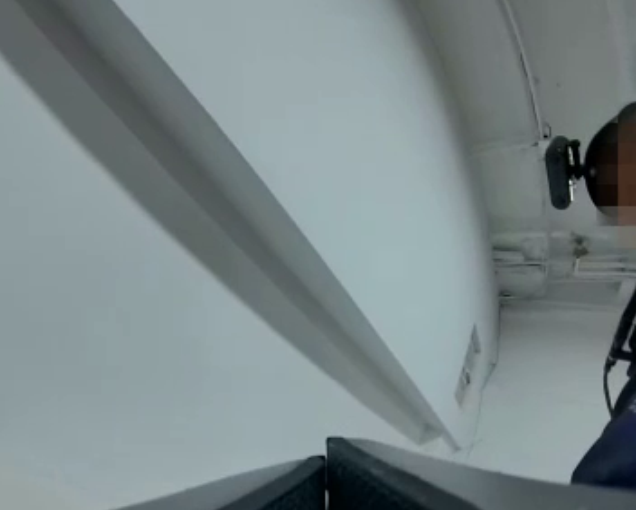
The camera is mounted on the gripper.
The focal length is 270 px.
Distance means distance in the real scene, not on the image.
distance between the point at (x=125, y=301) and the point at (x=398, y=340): 31 inches
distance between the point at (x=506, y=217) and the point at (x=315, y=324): 76 inches
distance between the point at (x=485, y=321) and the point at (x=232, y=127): 88 inches
